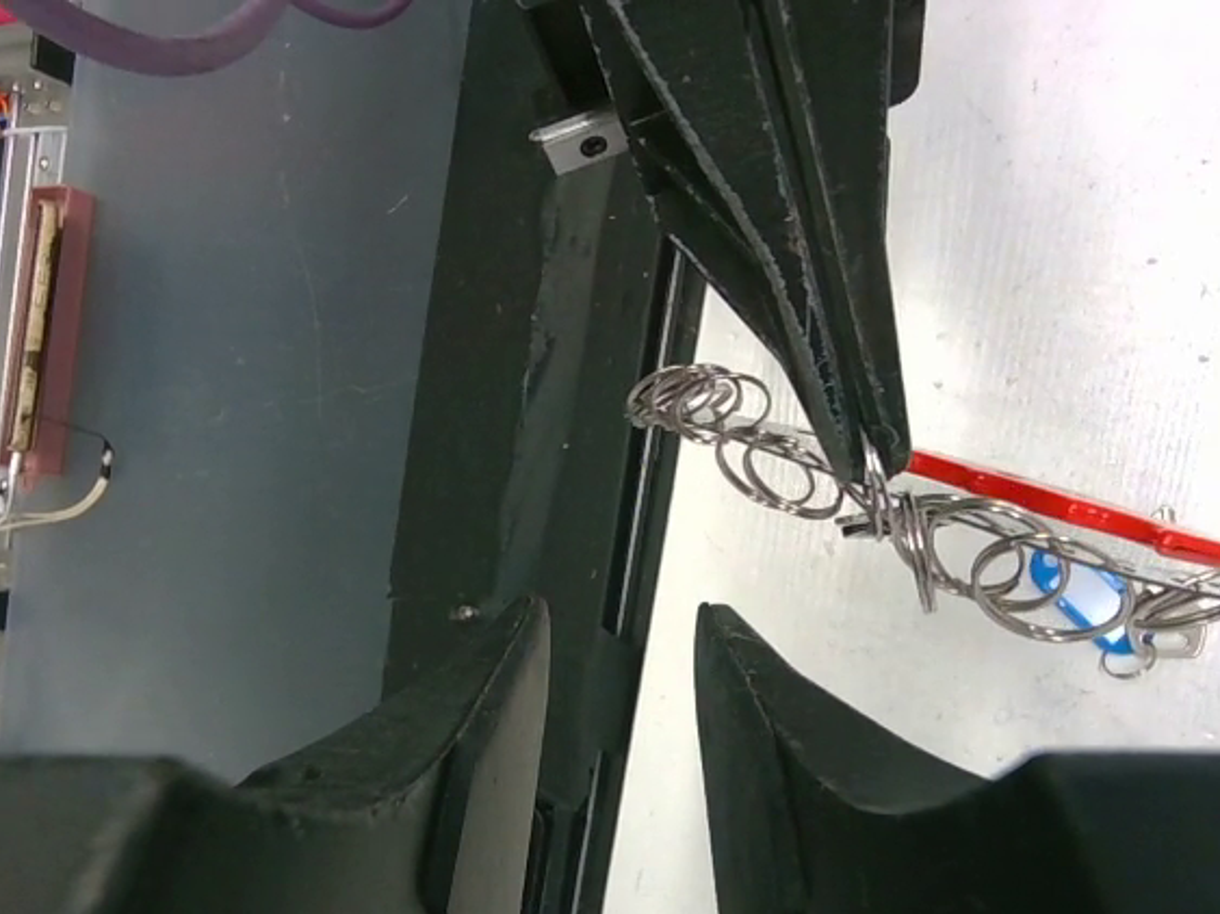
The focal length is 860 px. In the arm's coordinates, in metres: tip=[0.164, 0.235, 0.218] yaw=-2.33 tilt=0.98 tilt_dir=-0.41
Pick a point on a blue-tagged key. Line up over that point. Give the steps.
Blue-tagged key: pixel (1091, 601)
Going straight down, the gripper lands at: (873, 578)
Error right in the picture ≈ 0.079 m
Error up in the picture ≈ -0.006 m
Picture right, in the arm's axes = (cos(yaw), sin(yaw)) = (cos(-2.33), sin(-2.33)) = (-0.688, -0.725)
Picture up, in the arm's axes = (-sin(yaw), cos(yaw)) = (0.725, -0.688)
Move = error right × picture right + error up × picture up = 0.079 × (-0.688, -0.725) + (-0.006) × (0.725, -0.688) = (-0.059, -0.053) m
Target = tip + move = (0.164, 0.235) + (-0.059, -0.053) = (0.105, 0.182) m
Length of the move = √((-0.059)² + (-0.053)²) = 0.079 m
Already lined up (within 0.02 m)? 0.079 ≥ 0.02, so no
